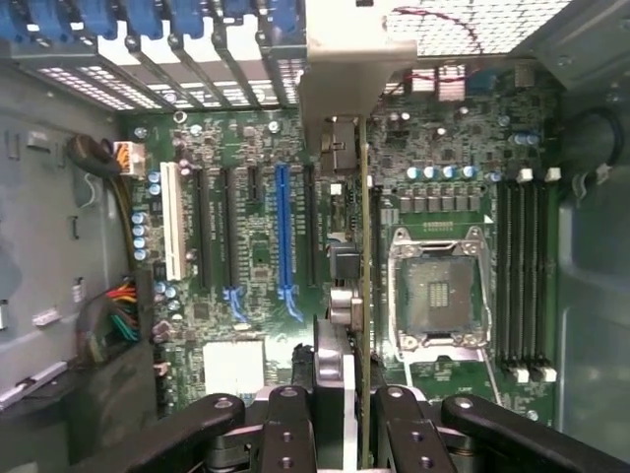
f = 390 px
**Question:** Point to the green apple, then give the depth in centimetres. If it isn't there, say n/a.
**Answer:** n/a

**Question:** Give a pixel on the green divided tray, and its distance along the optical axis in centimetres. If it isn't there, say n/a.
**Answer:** n/a

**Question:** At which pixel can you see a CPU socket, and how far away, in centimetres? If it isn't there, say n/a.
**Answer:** (438,290), 29.3 cm

